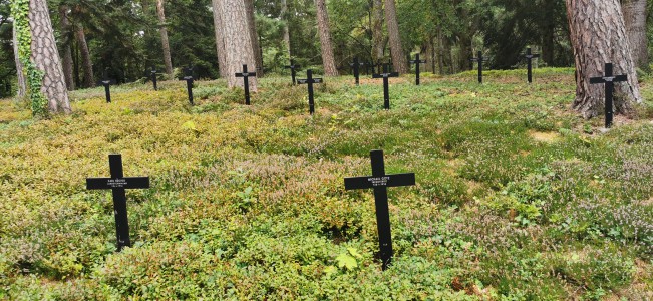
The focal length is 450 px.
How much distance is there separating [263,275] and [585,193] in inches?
204

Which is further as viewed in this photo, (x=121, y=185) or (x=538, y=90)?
(x=538, y=90)

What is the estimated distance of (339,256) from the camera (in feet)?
17.6

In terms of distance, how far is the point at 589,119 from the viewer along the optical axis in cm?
1173

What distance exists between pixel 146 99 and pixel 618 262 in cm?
1621

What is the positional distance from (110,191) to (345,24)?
1401 inches

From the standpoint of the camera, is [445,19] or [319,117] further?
[445,19]

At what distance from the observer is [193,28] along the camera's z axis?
124ft

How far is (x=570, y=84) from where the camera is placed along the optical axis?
1723 centimetres

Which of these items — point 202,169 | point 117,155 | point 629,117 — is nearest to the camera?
point 117,155

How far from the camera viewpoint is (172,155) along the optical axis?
380 inches

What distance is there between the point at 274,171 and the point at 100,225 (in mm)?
3043

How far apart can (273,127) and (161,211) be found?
5643mm

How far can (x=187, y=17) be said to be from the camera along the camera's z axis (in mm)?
36469

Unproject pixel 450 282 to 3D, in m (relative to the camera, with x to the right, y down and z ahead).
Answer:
(1.42, 1.50, 5.09)

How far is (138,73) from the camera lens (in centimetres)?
4028

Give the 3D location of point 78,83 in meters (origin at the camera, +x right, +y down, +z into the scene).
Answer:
(-22.62, -6.09, 40.84)

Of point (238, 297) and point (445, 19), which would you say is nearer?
point (238, 297)

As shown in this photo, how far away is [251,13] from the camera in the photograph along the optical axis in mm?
27281

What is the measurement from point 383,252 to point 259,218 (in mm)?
1952

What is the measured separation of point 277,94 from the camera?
16.7 meters

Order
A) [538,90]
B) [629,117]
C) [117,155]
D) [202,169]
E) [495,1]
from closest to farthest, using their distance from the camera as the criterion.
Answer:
[117,155], [202,169], [629,117], [538,90], [495,1]

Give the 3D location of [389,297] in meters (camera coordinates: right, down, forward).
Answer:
(0.68, 1.59, 4.83)
